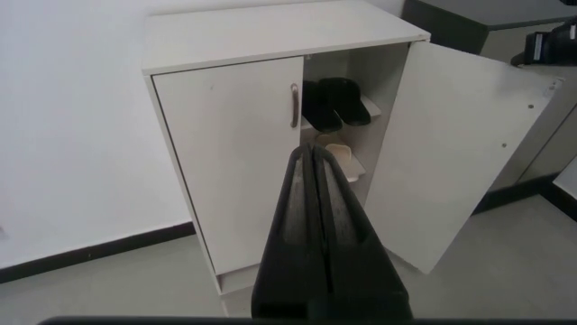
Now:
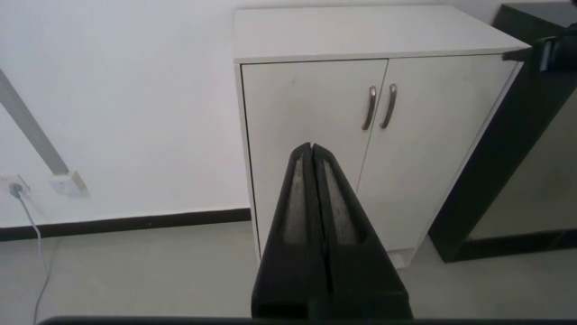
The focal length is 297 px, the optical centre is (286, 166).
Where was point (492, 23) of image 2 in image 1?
[400, 15]
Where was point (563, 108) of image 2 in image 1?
hidden
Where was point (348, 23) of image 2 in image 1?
[263, 24]
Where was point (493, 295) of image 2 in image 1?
[439, 263]
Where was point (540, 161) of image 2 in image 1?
hidden
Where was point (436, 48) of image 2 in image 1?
[348, 41]
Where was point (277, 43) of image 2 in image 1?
[189, 50]
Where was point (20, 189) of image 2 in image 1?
out of view
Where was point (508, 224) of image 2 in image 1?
hidden
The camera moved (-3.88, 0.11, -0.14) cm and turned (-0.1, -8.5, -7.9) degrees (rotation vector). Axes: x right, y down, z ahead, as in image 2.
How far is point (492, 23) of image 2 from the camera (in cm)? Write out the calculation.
In image 1: (400, 15)
Lens distortion: small
With the camera's turn undone = (400, 15) rotated by (0.1, 8.5, 7.9) degrees = (476, 24)
Parallax in x = 476 − 492 = -16 px
Pixels from centre = 476 − 286 = 190 px
Depth = (focal length × move right − pixels from centre × move ahead) / parallax = (297 × (-3.88) − 190 × (-0.14)) / (-16) = (-1152.36 − (-26.6)) / (-16) = -1125.76 / (-16) = 70.4 cm
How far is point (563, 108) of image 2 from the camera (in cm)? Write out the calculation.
In image 1: hidden, so can't triangulate
Depth by eye ≈ 57.8 cm
